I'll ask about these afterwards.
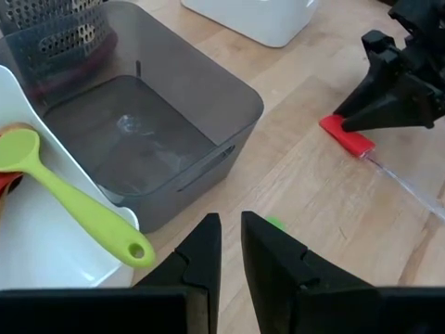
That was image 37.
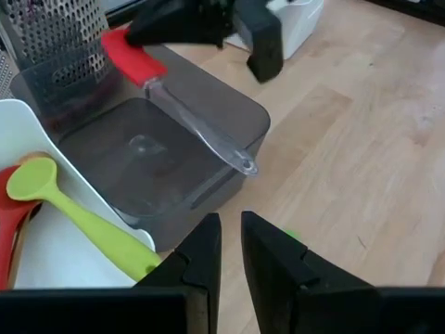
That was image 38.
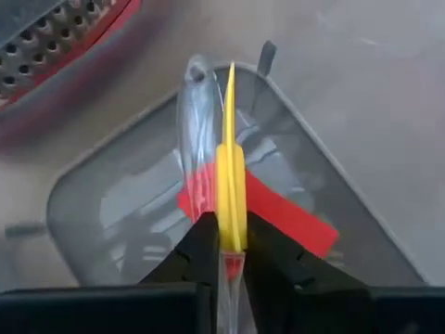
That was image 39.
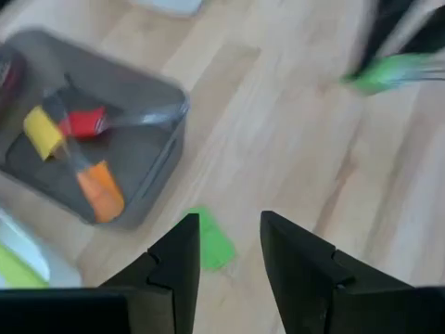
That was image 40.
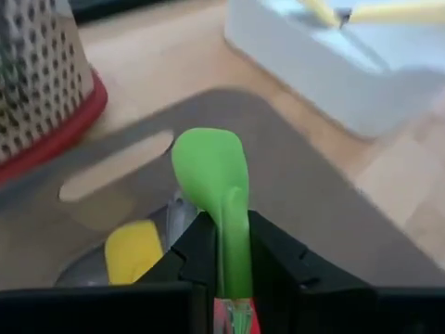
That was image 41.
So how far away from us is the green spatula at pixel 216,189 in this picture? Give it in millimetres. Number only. 98
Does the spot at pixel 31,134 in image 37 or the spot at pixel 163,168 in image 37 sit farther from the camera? spot at pixel 163,168 in image 37
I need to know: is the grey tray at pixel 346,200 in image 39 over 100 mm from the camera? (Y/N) Y.
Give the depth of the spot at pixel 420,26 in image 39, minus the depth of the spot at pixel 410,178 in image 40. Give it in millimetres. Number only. -180
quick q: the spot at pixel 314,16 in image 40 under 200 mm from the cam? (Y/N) N.
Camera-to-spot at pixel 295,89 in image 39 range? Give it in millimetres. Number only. 135
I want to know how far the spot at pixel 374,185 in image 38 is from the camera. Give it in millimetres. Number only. 304
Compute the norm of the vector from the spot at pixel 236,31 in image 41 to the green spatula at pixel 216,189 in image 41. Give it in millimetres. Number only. 224
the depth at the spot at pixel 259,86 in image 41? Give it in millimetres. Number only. 271
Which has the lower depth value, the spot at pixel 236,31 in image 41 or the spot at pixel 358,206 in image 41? spot at pixel 358,206 in image 41
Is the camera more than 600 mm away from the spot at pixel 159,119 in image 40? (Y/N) N.
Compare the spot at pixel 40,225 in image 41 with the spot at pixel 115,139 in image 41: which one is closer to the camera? spot at pixel 40,225 in image 41
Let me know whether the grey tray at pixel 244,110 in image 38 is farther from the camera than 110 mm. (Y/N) Y.
